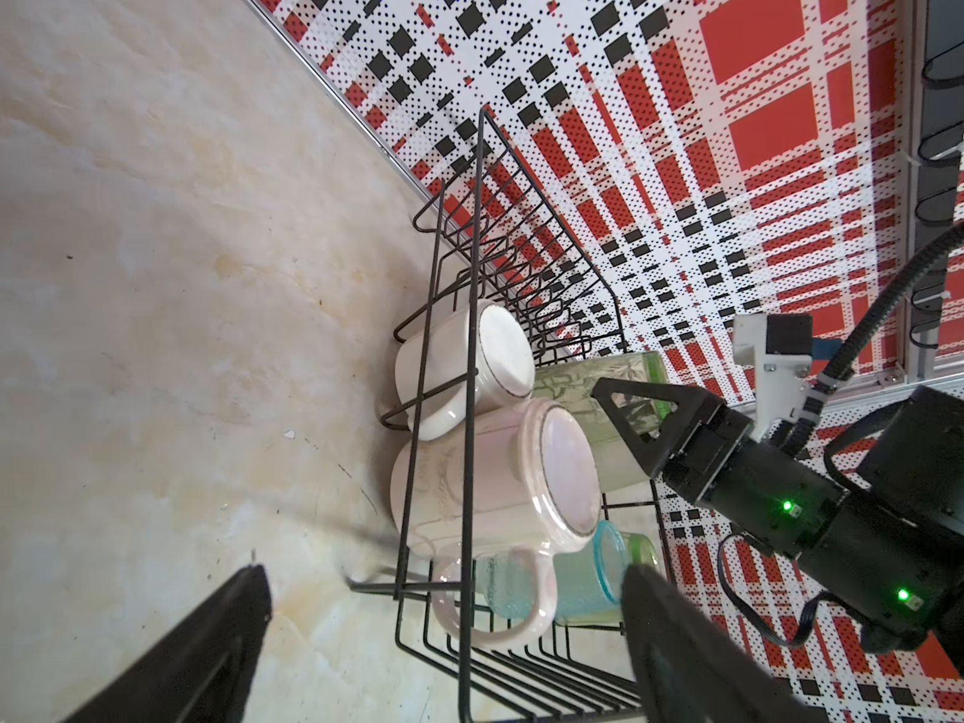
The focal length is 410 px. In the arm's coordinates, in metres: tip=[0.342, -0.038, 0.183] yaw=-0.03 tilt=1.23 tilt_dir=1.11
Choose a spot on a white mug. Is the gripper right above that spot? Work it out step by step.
White mug: pixel (534, 470)
Where the gripper would land: (161, 617)
Offset right in the image ≈ 0.116 m
Offset up in the image ≈ 0.062 m
Image right, in the arm's axes = (cos(yaw), sin(yaw)) = (cos(-0.03), sin(-0.03)) = (1.000, -0.030)
Image up, in the arm's axes = (-sin(yaw), cos(yaw)) = (0.030, 1.000)
Move = offset right × image right + offset up × image up = 0.116 × (1.000, -0.030) + 0.062 × (0.030, 1.000) = (0.118, 0.059) m
Target = tip + move = (0.342, -0.038) + (0.118, 0.059) = (0.460, 0.021) m
Length of the move = √(0.118² + 0.059²) = 0.132 m
Lined up (within 0.02 m)? 0.132 ≥ 0.02, so no
